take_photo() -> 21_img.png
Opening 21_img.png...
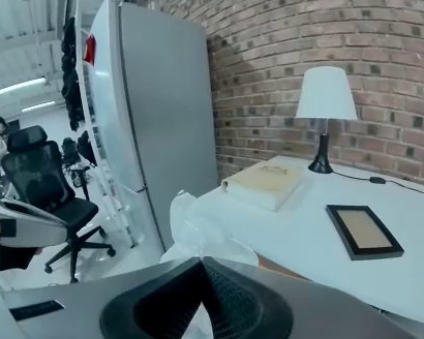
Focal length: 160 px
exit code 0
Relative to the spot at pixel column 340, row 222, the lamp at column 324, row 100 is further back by 16 cm.
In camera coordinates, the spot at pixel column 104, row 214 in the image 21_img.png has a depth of 161 cm.
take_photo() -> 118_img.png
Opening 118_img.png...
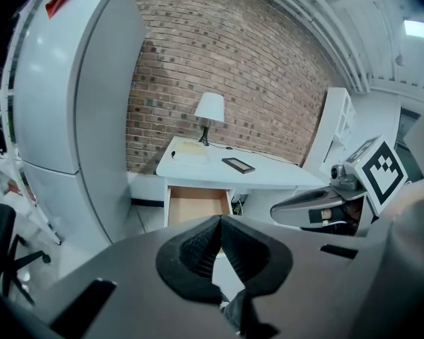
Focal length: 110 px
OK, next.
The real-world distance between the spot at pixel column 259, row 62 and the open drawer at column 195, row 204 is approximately 125 cm.
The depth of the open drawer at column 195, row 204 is 59 cm.
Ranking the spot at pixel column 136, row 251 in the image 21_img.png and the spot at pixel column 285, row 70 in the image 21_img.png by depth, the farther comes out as the spot at pixel column 136, row 251 in the image 21_img.png.
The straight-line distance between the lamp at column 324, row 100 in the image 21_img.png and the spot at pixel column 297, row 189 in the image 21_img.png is 29 cm.
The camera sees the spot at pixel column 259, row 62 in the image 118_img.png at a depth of 70 cm.
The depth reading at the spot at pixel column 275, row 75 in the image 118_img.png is 78 cm.
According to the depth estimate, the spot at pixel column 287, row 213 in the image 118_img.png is 13 cm from the camera.
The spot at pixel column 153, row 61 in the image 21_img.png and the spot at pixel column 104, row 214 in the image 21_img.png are 176 cm apart.
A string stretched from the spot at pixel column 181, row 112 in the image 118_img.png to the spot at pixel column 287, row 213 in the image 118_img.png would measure 90 cm.
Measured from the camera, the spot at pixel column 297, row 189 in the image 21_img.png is 42 cm away.
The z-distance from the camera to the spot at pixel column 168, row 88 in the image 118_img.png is 69 cm.
